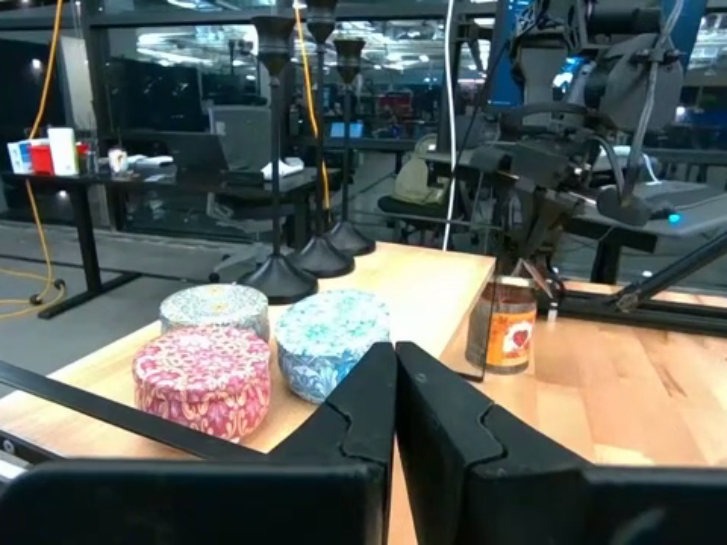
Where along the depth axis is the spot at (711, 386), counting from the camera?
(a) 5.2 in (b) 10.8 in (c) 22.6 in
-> (c)
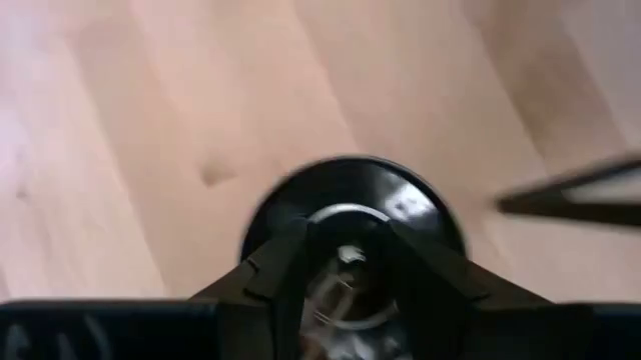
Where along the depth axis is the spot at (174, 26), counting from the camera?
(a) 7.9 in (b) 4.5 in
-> (a)
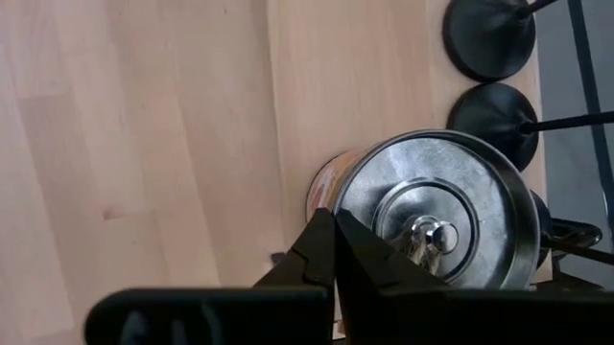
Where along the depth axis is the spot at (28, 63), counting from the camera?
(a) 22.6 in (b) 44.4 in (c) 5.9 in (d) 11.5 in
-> (d)
